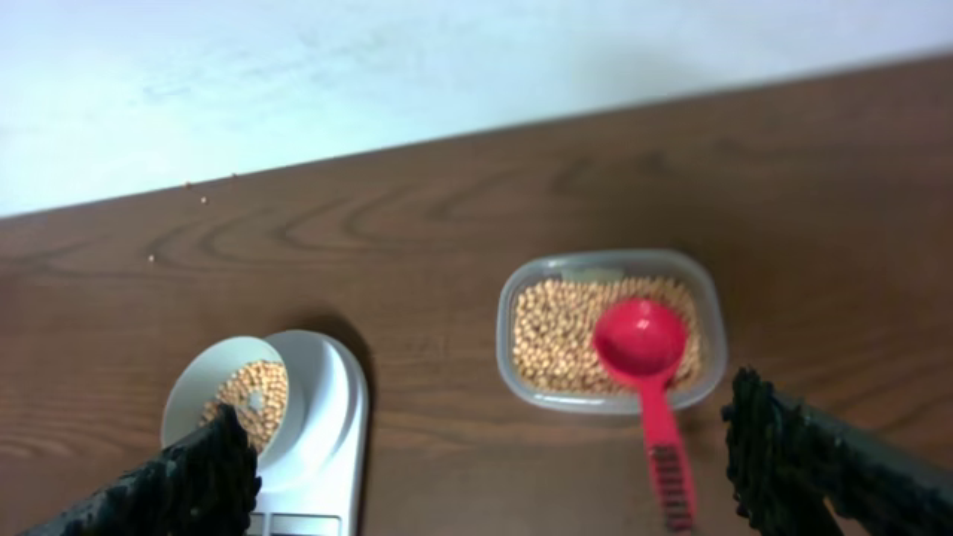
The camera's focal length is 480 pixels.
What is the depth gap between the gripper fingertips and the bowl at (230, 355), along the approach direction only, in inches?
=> 11.3 inches
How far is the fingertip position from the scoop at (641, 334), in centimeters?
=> 30.0 centimeters
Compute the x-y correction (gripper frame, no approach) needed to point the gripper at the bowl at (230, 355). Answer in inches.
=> left: 8.6 inches / down: 7.1 inches
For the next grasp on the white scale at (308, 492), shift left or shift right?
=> left
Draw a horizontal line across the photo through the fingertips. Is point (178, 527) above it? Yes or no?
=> no
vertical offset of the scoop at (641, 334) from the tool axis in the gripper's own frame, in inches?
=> down: 5.1 inches
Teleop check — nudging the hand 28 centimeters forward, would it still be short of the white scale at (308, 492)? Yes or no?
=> no
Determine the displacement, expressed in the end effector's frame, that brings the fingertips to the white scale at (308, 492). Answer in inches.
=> left: 5.5 inches / down: 10.7 inches / forward: 8.5 inches
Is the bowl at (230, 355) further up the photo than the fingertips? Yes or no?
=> yes
